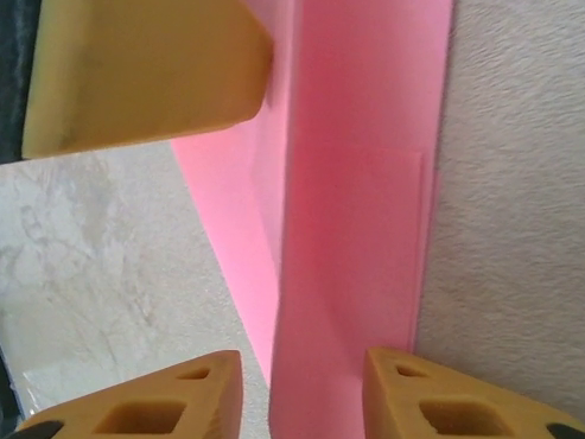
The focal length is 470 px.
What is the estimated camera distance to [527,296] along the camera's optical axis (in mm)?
75

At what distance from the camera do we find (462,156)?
0.081 m

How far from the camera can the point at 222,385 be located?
0.077 m

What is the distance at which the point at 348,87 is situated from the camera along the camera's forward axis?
0.317 feet

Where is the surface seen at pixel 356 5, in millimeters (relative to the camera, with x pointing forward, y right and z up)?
(93, 13, 44)

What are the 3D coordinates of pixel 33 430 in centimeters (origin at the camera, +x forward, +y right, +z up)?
(6.4, -3.5, -2.8)

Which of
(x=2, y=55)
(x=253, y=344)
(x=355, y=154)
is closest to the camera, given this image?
(x=2, y=55)

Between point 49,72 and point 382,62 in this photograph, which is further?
point 382,62

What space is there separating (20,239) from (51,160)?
0.283 feet

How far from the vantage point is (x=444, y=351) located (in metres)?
0.087

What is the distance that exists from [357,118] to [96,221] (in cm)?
14.8

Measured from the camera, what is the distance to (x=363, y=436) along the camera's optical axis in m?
0.105

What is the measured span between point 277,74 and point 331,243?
0.141ft

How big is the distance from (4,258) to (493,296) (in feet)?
1.157

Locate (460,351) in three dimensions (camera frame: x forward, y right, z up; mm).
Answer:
(85, 31, -24)

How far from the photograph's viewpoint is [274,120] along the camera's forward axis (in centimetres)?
11.4

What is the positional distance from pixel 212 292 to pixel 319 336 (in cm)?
4.5

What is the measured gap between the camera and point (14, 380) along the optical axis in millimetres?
343

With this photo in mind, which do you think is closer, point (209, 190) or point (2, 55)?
point (2, 55)

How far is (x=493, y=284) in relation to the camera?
79mm

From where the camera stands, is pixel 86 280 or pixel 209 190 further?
pixel 86 280

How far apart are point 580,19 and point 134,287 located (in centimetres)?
16.5

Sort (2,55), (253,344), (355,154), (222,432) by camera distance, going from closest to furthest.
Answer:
1. (2,55)
2. (222,432)
3. (355,154)
4. (253,344)
